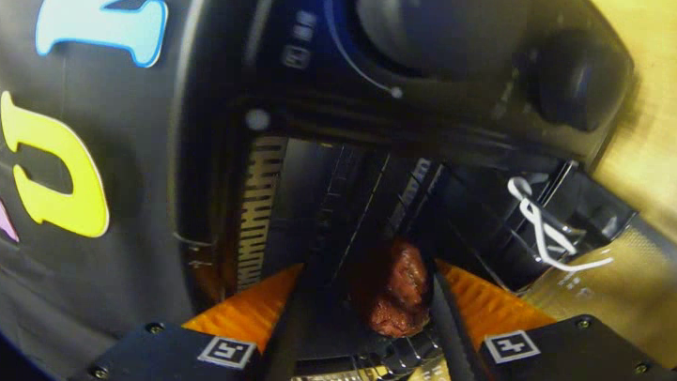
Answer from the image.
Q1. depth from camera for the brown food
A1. 133 millimetres

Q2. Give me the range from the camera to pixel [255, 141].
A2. 71 millimetres

